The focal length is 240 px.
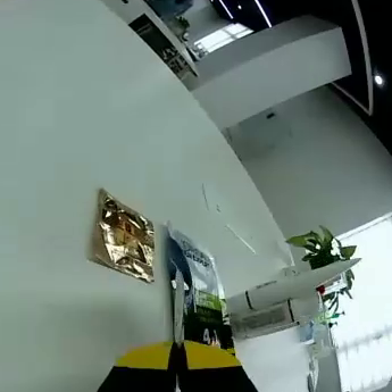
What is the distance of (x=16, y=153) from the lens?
4.54 inches

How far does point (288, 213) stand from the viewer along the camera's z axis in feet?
8.64

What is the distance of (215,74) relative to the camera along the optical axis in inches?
92.24

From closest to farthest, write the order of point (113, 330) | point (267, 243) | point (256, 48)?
1. point (113, 330)
2. point (267, 243)
3. point (256, 48)

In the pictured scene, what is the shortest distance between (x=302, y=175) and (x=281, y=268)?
2169 mm

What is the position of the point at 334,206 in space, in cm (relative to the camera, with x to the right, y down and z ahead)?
(157.1, 6.1, 239.9)

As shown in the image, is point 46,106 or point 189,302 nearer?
point 46,106

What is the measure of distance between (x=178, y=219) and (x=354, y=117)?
3556 millimetres

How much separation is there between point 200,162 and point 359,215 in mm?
2517

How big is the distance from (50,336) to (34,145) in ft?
0.39

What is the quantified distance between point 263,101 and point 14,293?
112.94 inches

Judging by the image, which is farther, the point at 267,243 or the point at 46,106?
the point at 267,243

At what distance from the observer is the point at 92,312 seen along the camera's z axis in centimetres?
11.7

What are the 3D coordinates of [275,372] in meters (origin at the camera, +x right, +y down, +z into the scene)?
(0.167, 0.334, 0.359)

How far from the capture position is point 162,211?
9.75 inches

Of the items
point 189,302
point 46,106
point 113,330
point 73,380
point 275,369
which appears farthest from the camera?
point 275,369

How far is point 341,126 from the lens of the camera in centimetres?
277.7

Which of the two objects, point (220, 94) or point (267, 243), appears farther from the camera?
point (220, 94)

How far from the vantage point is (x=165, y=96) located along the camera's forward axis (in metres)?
0.48

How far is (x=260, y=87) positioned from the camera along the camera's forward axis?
2.42m

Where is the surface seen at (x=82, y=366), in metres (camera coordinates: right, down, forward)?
(-0.059, 0.087, 0.091)

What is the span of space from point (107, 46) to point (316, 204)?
2681mm

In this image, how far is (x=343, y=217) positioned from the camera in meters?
2.30
